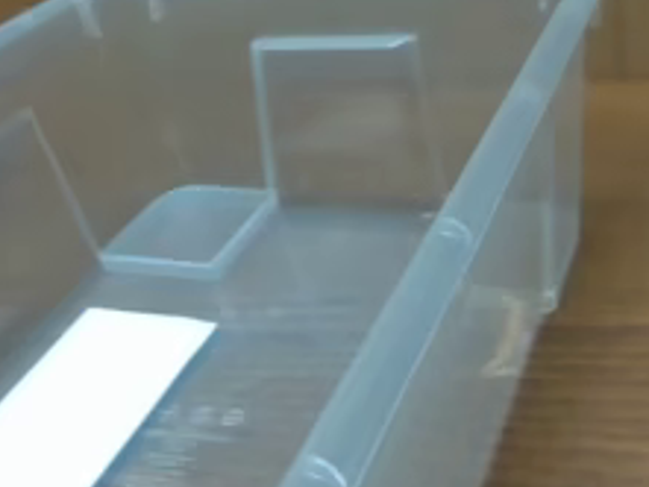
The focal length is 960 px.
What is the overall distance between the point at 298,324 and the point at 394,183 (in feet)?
0.332

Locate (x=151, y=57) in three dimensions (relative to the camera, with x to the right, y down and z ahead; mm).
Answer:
(-92, -101, 513)

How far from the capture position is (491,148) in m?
0.256

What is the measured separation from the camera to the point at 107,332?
0.453 meters

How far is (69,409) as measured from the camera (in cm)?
41.3

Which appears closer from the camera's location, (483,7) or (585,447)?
(585,447)

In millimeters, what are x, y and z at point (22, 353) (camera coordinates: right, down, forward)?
(-136, 49, 452)

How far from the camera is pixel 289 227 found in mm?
506

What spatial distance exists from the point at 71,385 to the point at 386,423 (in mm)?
270

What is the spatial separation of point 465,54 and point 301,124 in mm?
100

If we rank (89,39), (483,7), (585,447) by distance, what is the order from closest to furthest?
1. (585,447)
2. (483,7)
3. (89,39)

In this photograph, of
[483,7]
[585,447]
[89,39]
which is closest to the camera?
[585,447]

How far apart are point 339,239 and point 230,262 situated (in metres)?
0.056

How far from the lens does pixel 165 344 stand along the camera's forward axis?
43.8cm

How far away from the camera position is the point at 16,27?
0.456m

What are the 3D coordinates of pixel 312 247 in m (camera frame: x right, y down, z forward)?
(-0.005, 0.001, 0.485)

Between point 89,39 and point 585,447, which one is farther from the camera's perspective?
point 89,39

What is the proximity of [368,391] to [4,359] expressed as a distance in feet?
0.994

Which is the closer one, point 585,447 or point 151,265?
point 585,447

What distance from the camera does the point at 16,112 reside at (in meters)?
0.451

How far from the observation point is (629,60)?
1.954 ft

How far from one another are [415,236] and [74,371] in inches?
6.73

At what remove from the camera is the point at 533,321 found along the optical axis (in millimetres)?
388
